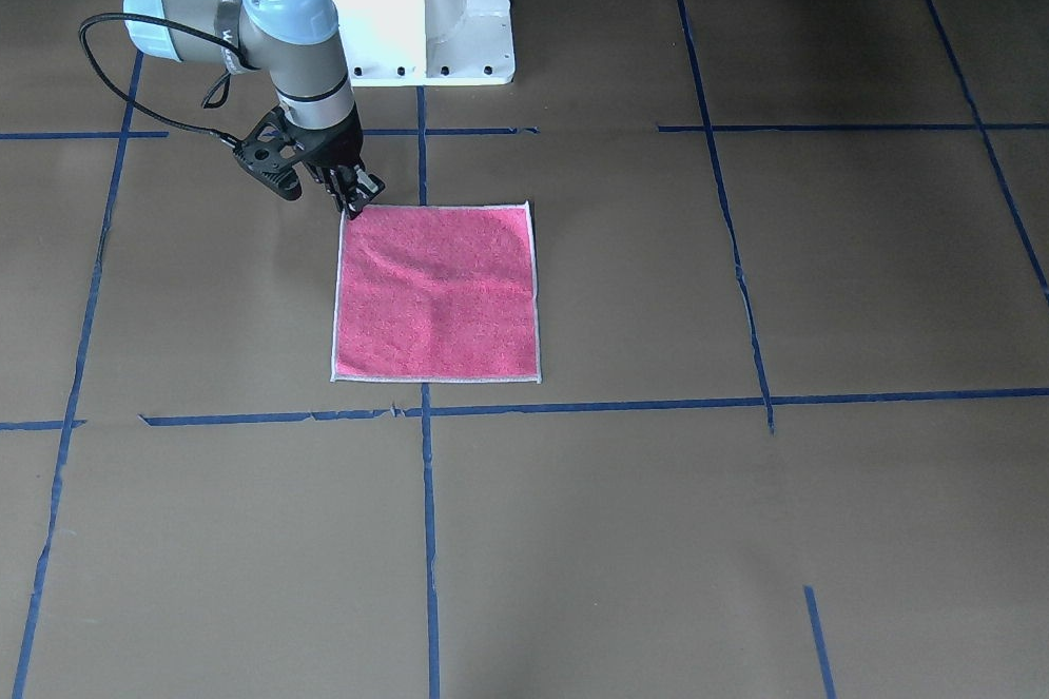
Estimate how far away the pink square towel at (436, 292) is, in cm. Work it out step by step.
Actual span ≈ 24.6 cm
Edge pixels: (336, 291), (536, 292)
Apparent span = √((536 - 336)² + (292 - 291)²) = 200 px
Focal length ≈ 730 px
Depth = focal length · actual span / apparent span = 730 · 24.6 / 200 = 89.8 cm
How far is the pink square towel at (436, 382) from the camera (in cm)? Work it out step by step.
Actual span ≈ 24.3 cm
Edge pixels: (332, 382), (541, 382)
Apparent span = 541 - 332 = 209 px
Depth = focal length · actual span / apparent span = 730 · 24.3 / 209 = 84.9 cm
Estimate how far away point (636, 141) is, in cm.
100.9
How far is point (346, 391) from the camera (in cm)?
84.2
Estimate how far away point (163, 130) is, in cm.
97.7
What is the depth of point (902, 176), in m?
1.011
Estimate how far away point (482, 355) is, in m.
0.865
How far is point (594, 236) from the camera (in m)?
0.942
